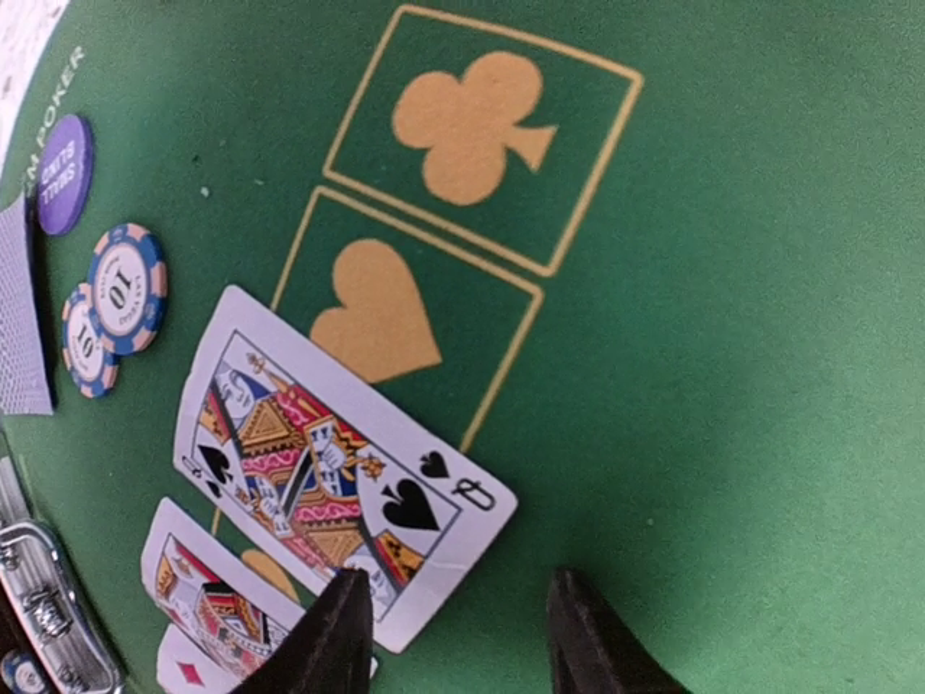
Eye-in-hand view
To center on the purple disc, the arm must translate left.
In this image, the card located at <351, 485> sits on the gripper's left.
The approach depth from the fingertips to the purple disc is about 3.4 inches.
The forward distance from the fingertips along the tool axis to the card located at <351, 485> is 0.7 inches.
